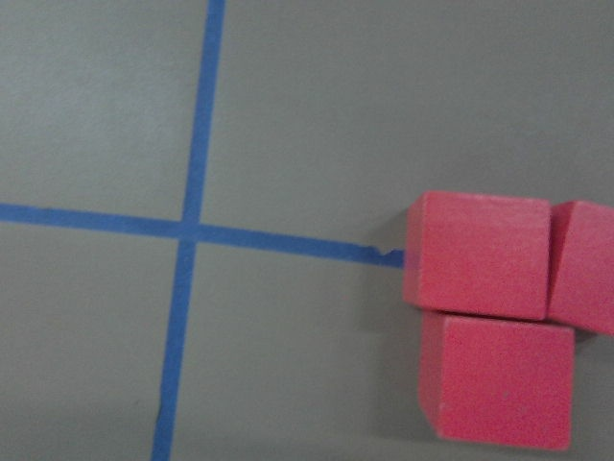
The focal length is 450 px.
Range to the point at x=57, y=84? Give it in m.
I'd say 0.249 meters.
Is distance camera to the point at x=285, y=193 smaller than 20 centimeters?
nope
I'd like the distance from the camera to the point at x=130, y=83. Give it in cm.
The camera is 24.7 centimeters from the point at x=130, y=83.
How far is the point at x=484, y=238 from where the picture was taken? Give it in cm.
The depth is 18.2 centimeters.
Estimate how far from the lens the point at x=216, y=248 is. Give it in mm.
Roughly 238 millimeters.
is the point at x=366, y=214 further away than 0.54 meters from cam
nope
